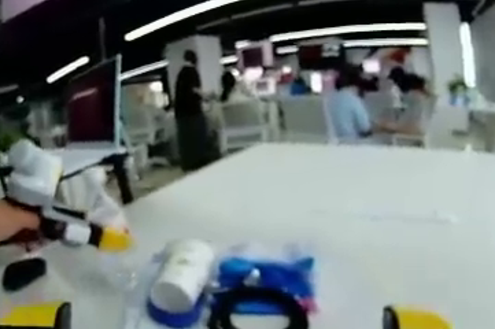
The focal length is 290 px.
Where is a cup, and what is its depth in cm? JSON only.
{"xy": [183, 274], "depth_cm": 31.2}
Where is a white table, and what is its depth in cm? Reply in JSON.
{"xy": [455, 244], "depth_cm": 34.6}
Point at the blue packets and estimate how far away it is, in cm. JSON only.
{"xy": [274, 265], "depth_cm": 35.3}
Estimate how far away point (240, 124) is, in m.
3.024
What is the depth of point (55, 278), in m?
0.427
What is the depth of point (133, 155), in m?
2.993
